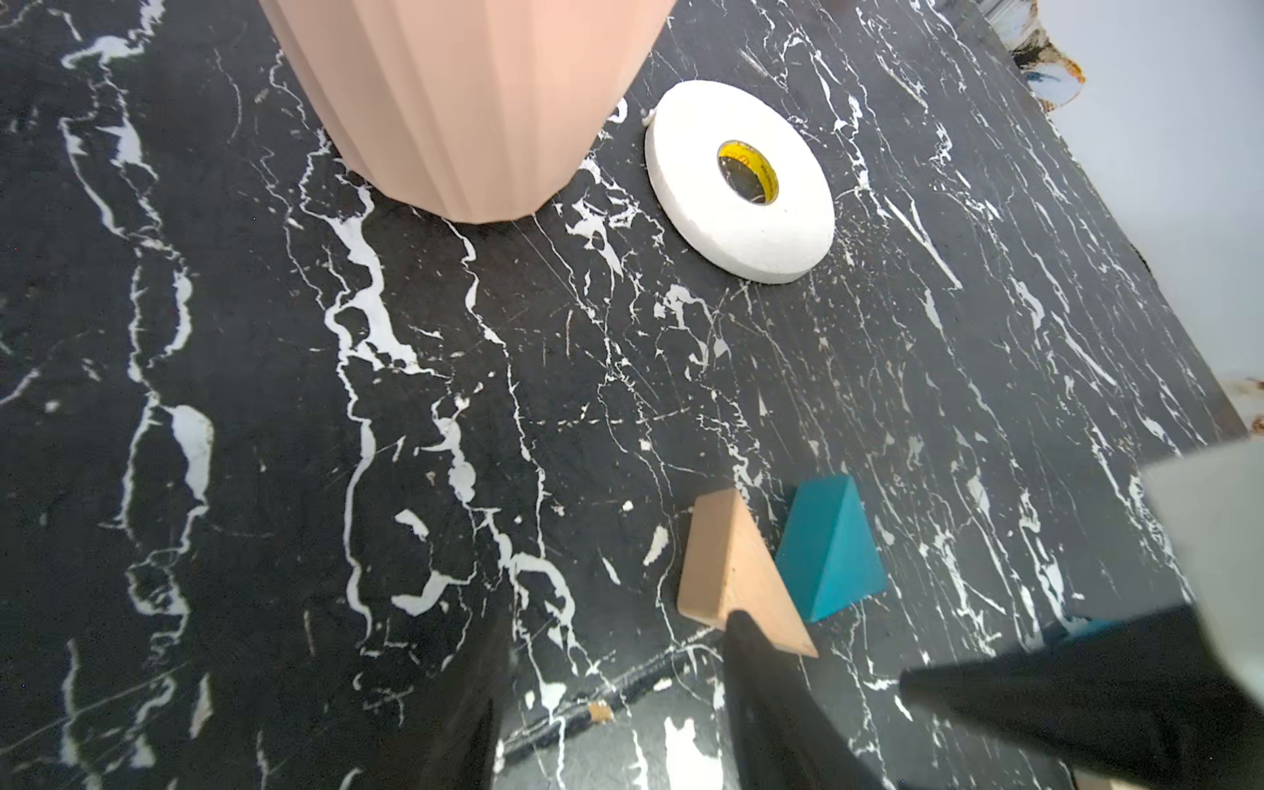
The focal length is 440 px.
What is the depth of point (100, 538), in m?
0.114
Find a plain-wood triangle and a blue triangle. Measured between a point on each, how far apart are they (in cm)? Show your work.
Plain-wood triangle: pixel (735, 567), depth ≈ 14.5 cm
Blue triangle: pixel (832, 548), depth ≈ 15.7 cm
Gap in the image plane ≈ 3.8 cm
Depth gap = 15.7 - 14.5 = 1.2 cm
Distance = sqrt(gap in the image plane^2 + depth gap^2) = sqrt(3.8^2 + 1.2^2) = 4.0 cm
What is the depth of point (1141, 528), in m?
0.295
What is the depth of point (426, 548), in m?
0.141
